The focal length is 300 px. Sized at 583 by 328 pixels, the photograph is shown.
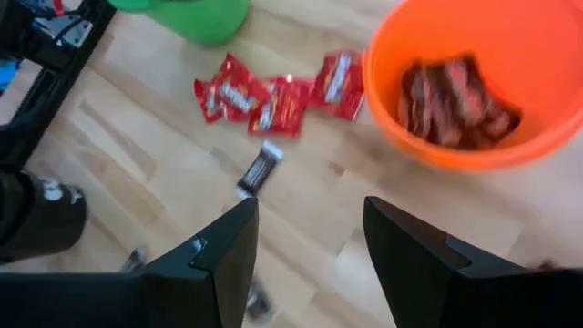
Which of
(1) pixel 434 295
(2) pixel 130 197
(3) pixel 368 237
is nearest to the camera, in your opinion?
(1) pixel 434 295

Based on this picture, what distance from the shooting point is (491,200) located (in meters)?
0.282

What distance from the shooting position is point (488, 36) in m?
0.257

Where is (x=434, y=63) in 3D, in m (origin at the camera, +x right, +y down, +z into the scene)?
(0.141, -0.096, 0.286)

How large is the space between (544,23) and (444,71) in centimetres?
7.5

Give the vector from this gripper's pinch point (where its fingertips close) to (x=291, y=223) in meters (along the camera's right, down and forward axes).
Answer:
(-0.009, 0.054, 0.239)

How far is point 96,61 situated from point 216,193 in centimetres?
37.3

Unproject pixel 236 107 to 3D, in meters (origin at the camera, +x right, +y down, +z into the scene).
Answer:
(-0.069, -0.069, 0.380)

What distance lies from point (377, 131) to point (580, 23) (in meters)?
0.178

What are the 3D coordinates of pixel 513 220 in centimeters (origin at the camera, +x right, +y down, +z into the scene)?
(20.9, 5.5, 27.4)

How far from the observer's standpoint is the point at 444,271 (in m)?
0.061

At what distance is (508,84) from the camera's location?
26.9 centimetres

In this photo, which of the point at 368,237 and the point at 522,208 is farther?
the point at 522,208

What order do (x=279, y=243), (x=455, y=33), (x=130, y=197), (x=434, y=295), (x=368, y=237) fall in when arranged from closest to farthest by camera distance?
(x=434, y=295)
(x=368, y=237)
(x=455, y=33)
(x=279, y=243)
(x=130, y=197)

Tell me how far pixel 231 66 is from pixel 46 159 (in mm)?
409

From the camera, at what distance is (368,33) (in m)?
0.360

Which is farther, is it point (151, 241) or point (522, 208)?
point (151, 241)

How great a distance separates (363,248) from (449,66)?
0.655 feet

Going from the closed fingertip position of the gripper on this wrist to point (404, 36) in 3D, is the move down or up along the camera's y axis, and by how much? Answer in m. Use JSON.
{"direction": "up", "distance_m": 0.127}

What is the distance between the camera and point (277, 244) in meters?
0.349

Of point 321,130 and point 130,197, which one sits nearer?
point 321,130

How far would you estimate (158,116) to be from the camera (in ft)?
1.492

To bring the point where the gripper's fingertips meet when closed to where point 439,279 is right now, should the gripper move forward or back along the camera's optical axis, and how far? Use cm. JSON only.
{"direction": "back", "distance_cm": 4.7}

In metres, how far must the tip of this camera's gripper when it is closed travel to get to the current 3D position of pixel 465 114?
0.223

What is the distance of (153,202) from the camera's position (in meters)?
0.426

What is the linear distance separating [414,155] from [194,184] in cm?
29.4

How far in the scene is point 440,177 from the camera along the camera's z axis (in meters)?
0.302
